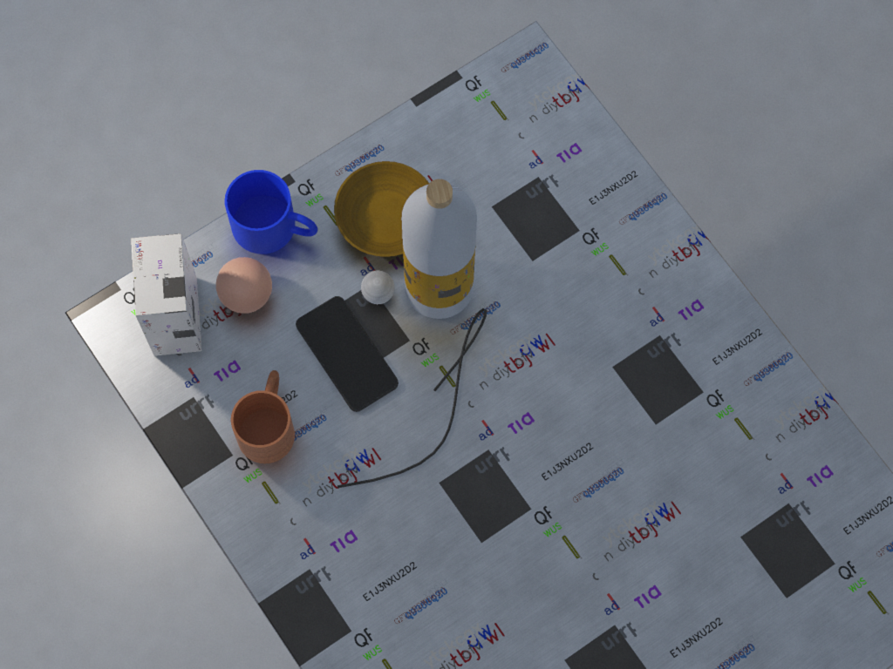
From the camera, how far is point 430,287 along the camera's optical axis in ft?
7.48

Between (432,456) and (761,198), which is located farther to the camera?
(761,198)

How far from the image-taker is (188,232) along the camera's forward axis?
3.08m

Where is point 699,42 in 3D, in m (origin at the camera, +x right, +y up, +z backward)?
(0.433, 0.500, -3.194)

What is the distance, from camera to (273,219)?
2425mm

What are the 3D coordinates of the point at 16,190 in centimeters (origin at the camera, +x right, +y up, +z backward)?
(-71.4, 23.9, -309.9)

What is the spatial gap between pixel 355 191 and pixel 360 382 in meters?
0.26

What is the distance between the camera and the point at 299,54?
318.2cm

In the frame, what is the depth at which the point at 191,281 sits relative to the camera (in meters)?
2.32

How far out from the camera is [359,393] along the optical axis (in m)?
2.35

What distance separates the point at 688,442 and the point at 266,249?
59.1 centimetres

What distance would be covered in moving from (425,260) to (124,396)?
0.44m

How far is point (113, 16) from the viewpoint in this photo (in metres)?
3.20

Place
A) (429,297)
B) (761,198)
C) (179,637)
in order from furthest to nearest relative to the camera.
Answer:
(761,198)
(179,637)
(429,297)

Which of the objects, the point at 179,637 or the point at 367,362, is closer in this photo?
the point at 367,362

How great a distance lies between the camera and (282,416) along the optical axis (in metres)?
2.34

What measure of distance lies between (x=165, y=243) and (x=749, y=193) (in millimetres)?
1204
